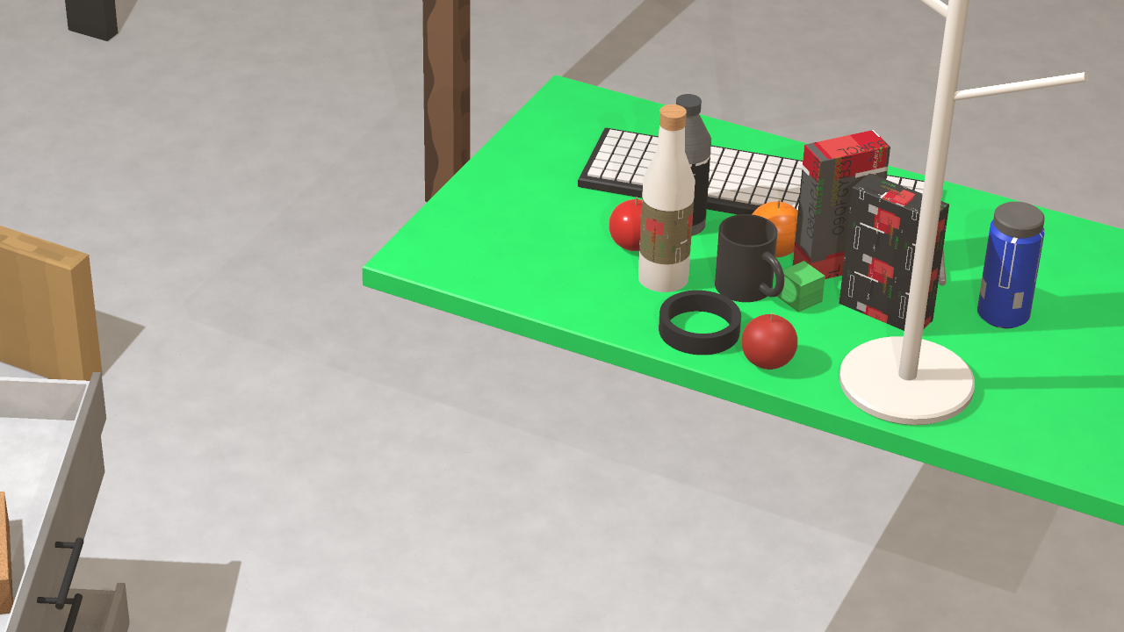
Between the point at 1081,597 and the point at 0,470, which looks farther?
the point at 1081,597

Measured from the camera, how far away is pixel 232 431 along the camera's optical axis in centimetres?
406.0

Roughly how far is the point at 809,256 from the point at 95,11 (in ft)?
8.725

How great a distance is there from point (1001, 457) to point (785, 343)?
0.886ft

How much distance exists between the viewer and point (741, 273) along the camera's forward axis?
2.786 metres

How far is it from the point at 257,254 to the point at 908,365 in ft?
6.781

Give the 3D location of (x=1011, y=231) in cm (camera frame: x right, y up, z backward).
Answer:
(50.7, 9.6, -269.8)

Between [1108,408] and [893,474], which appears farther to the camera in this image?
[893,474]

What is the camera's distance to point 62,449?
11.021 ft

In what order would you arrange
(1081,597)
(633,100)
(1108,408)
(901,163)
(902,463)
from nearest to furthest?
(1108,408)
(633,100)
(1081,597)
(902,463)
(901,163)

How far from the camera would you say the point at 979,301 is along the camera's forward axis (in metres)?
2.784

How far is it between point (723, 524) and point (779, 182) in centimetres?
103.6

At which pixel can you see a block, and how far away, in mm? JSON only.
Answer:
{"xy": [802, 286], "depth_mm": 2775}

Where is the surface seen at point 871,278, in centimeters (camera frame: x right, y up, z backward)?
(35.7, 4.3, -276.2)

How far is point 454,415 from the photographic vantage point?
4.109 metres

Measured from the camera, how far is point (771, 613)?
3729 mm

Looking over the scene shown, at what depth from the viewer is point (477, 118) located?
489.6cm

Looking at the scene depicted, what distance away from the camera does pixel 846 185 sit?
2.778 m
